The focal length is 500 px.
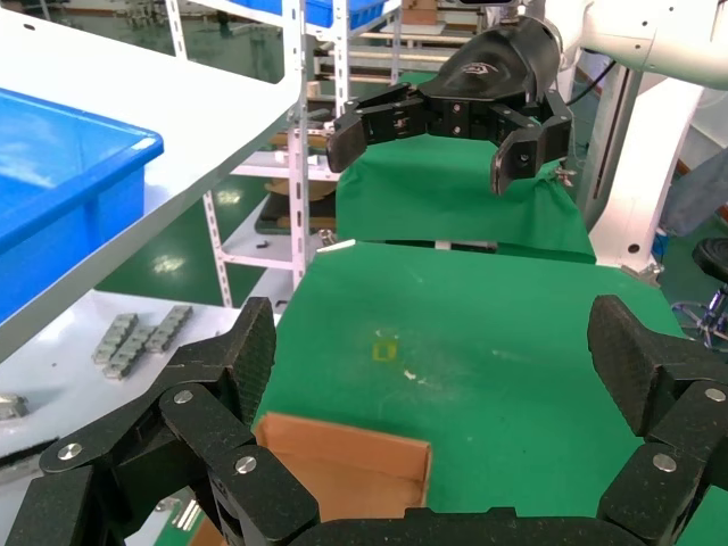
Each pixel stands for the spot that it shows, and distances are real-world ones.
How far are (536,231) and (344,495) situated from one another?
3.413 feet

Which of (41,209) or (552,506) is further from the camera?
(552,506)

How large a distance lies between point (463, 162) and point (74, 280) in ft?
3.604

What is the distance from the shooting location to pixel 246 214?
2.712m

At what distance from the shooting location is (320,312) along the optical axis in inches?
29.16

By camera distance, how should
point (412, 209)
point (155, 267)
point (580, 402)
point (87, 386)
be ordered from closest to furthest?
1. point (580, 402)
2. point (87, 386)
3. point (412, 209)
4. point (155, 267)

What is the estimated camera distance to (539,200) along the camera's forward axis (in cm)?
130.9

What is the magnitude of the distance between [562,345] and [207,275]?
185.6 cm

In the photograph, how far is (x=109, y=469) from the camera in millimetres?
96

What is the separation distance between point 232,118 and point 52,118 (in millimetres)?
235

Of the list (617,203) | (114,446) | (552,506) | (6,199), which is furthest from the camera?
(617,203)

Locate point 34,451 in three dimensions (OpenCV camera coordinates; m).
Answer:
(-0.420, 0.228, 0.653)

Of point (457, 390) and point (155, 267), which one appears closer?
point (457, 390)

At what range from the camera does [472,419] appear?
22.60 inches

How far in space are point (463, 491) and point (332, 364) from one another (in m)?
0.232

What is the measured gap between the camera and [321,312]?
2.431 ft

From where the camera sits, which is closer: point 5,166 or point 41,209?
point 41,209

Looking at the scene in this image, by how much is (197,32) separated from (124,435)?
607.0 centimetres

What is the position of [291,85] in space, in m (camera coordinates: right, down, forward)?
(-0.096, -0.253, 0.678)

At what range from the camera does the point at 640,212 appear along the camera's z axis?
5.823 feet

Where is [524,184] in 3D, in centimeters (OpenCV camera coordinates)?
(42.7, -23.3, 128.7)

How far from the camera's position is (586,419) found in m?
0.573

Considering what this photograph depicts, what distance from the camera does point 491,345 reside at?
0.683 metres
